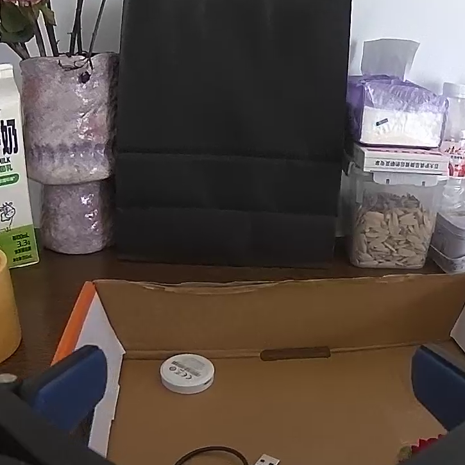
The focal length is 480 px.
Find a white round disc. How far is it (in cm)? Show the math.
Pixel: (188, 372)
Opposite edges: (160, 374), (214, 374)
Size in pixels = 214 - 160 = 54 px
Physical size ≈ 4.0 cm
Distance = focal length · physical size / size in pixels = 480 · 4.0 / 54 = 35.6 cm
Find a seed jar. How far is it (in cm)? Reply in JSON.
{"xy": [390, 223], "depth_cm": 53.6}
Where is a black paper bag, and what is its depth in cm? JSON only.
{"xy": [234, 110], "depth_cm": 50.4}
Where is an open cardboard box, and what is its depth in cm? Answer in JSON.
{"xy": [281, 309], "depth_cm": 37.0}
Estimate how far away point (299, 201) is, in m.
0.531
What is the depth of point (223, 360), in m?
0.374
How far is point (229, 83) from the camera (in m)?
0.496
